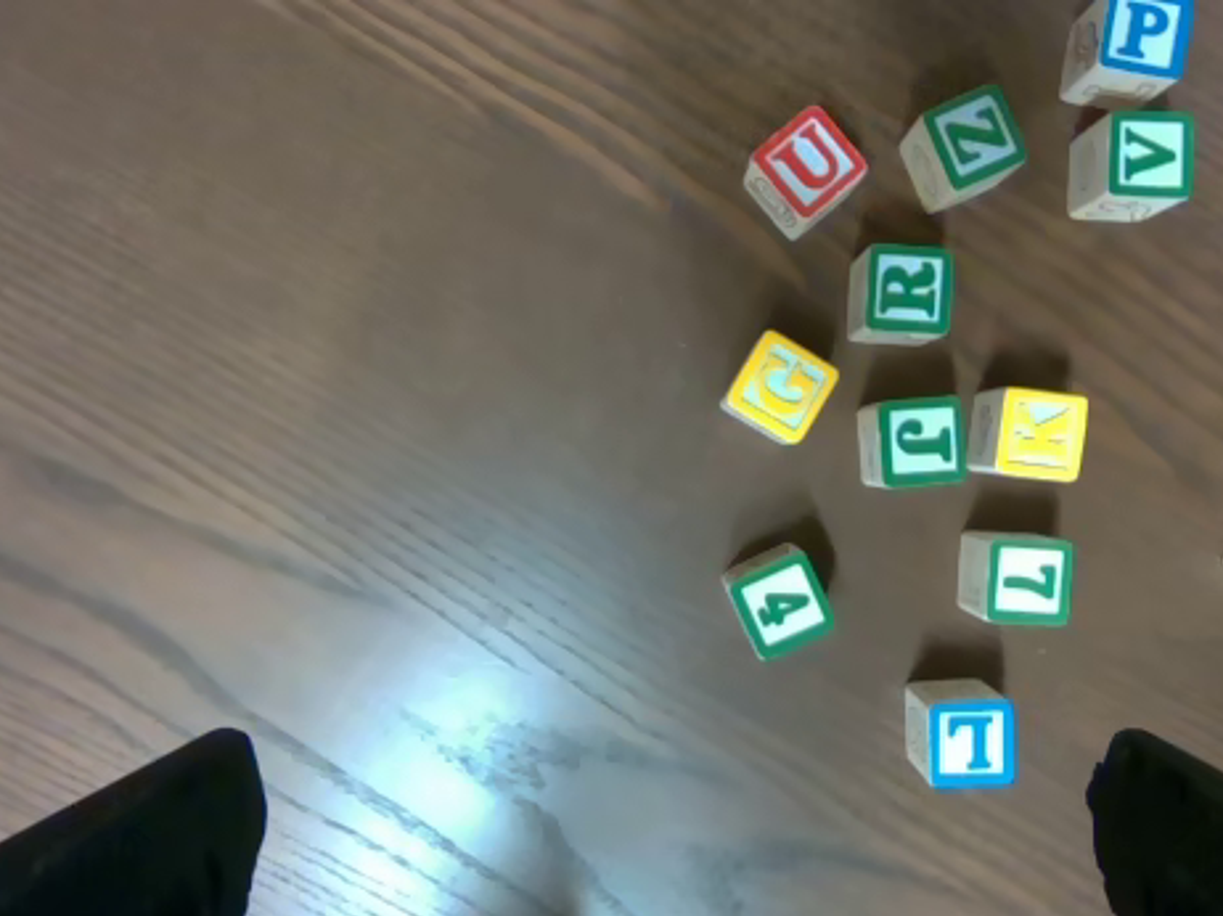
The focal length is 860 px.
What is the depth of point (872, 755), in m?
0.333
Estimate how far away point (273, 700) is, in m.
0.330
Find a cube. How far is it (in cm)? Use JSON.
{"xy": [962, 146], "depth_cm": 29.7}
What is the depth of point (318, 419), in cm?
32.7
